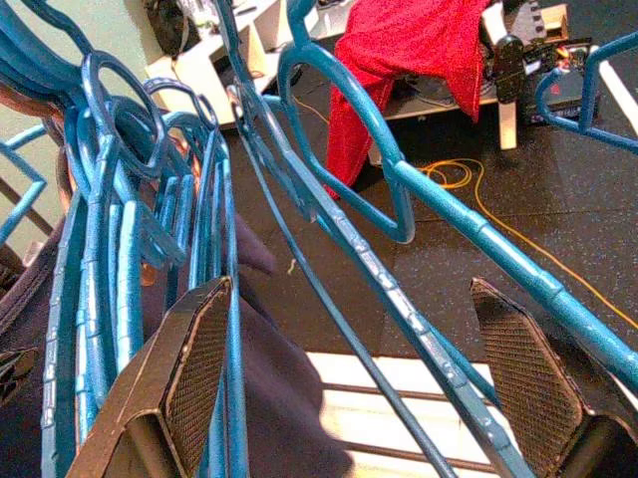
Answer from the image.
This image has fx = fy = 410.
Tell me the distance from the viewpoint to the surface at (128, 351).
Answer: It's about 4.1 inches away.
Between the surface at (128, 351) and the surface at (470, 176), how far is it?
Answer: Straight line: 49.9 inches.
Who is nearer to the camera, the surface at (603, 202) or the surface at (470, 176)?
Answer: The surface at (603, 202), I think.
Find the distance between the surface at (603, 202) and the surface at (531, 366).
Answer: Around 45.2 inches, point to point.
